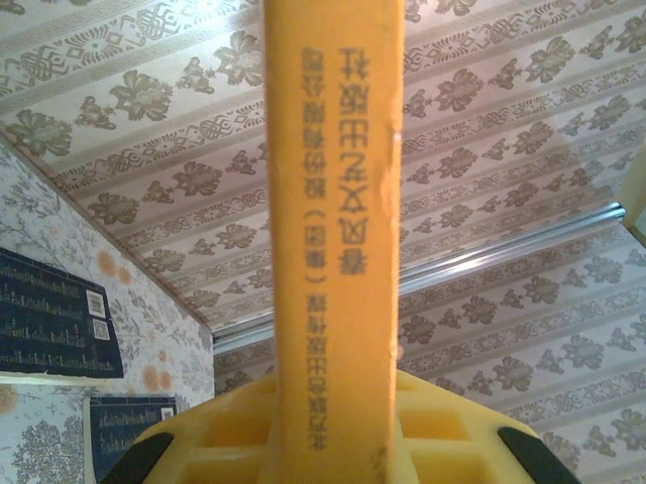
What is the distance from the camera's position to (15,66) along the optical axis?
424mm

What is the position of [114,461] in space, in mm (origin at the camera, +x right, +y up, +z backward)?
(-241, -249, -443)

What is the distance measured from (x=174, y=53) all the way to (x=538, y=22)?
1.544 ft

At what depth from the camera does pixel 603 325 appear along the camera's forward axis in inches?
29.80

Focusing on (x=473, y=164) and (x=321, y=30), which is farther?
(x=473, y=164)

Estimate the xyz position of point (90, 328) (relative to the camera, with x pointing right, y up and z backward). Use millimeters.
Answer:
(-282, -102, -466)

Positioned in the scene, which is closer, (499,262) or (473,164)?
(473,164)

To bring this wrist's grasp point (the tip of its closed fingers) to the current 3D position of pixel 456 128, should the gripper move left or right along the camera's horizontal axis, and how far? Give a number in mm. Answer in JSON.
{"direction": "right", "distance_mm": 205}

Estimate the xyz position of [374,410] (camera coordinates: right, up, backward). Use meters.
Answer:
(0.006, -0.022, -0.050)

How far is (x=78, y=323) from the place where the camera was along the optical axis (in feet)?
1.48

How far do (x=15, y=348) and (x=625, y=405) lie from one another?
0.88m

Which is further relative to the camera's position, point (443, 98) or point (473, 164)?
point (473, 164)

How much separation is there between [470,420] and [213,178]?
57.6 cm

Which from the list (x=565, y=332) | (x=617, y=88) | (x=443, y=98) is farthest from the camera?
(x=565, y=332)

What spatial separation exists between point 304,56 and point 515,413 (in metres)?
0.81

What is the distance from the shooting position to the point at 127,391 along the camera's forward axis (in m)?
0.52

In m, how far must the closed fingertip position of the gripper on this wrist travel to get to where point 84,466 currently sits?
0.46

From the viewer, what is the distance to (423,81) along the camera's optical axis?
54.8cm

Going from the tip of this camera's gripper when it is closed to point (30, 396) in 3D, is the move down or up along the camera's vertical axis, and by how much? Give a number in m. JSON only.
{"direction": "down", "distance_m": 0.116}

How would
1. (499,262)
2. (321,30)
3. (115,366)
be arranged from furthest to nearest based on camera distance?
(499,262) > (115,366) > (321,30)

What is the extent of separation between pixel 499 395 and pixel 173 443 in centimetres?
78.6

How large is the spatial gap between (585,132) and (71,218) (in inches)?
33.04

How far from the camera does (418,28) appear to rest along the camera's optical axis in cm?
49.1

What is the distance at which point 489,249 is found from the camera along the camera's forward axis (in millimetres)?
882

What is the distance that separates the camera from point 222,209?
25.27 inches

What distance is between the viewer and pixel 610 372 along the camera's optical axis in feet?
2.31

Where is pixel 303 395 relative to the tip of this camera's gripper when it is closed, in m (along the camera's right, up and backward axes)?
(-0.005, 0.015, 0.044)
